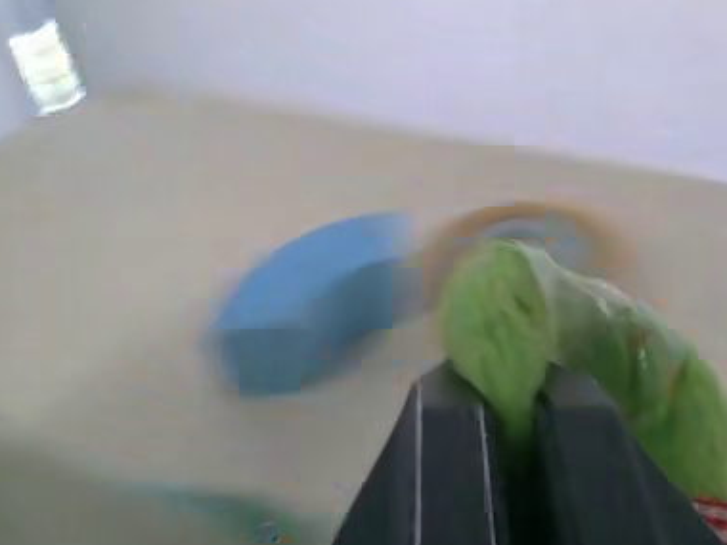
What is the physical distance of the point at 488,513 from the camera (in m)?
0.062

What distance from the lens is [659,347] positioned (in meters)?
0.107

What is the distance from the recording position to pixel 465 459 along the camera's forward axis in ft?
0.221

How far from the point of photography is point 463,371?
82 mm

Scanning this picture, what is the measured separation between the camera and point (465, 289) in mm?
91

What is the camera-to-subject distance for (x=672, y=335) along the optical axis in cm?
10.9

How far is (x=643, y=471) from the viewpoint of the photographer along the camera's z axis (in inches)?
2.59

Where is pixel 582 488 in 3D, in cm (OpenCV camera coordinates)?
(1.9, 1.9, 6.4)

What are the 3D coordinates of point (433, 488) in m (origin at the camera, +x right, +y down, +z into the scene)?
(0.006, 0.019, 0.065)

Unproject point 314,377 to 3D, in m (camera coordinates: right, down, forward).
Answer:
(-0.025, 0.056, 0.400)

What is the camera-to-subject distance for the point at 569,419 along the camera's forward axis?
0.072 meters

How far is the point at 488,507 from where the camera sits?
0.205ft
